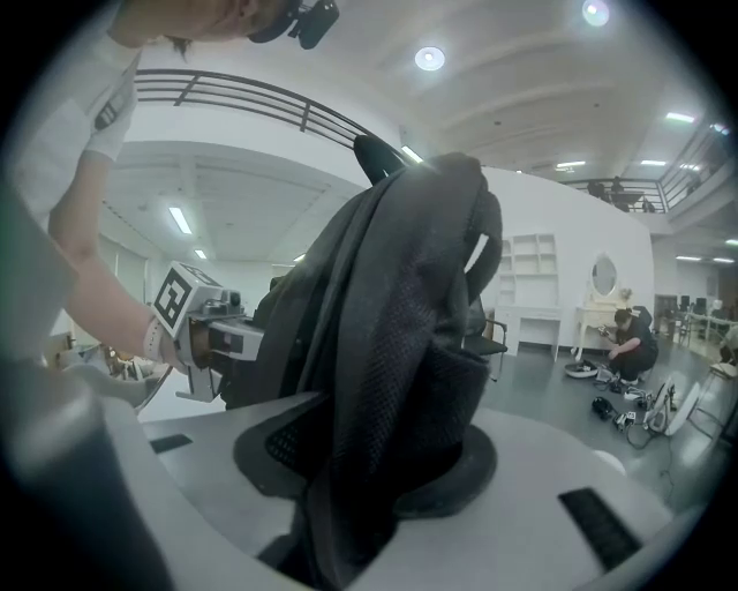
the point at column 326, row 191 observed depth (meters): 2.2
distance from camera to the point at column 326, row 201 (meters): 2.5
Euclidean distance the point at column 296, row 252 to the point at column 406, row 311 (meters): 5.4
the point at column 296, row 252 depth value (meters): 4.8
measured distance the point at column 521, row 353 to the point at column 326, row 191 (meters): 3.8
